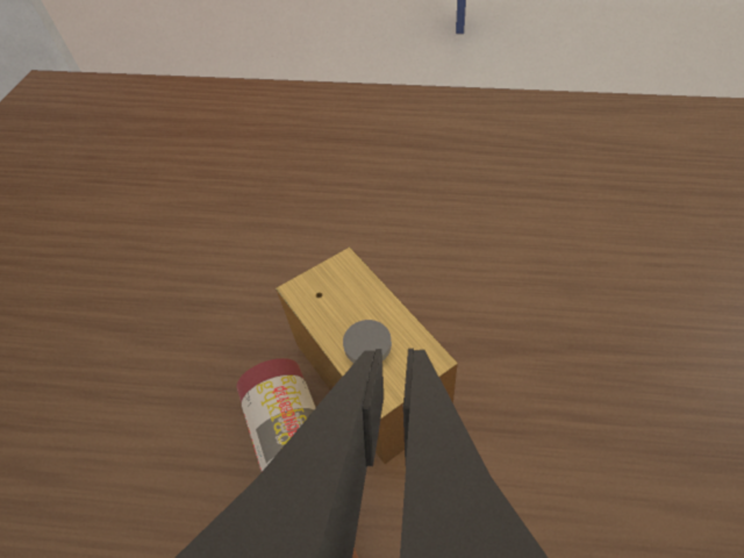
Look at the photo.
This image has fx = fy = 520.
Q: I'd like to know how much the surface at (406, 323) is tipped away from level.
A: 0°
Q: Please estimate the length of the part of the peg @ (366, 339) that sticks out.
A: 0.6 centimetres
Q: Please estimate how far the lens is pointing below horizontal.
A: 52°
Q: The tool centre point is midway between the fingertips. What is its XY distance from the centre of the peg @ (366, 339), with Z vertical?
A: 10.5 centimetres
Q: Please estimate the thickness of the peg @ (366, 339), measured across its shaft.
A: 3.1 centimetres
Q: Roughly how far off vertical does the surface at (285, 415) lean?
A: 81°
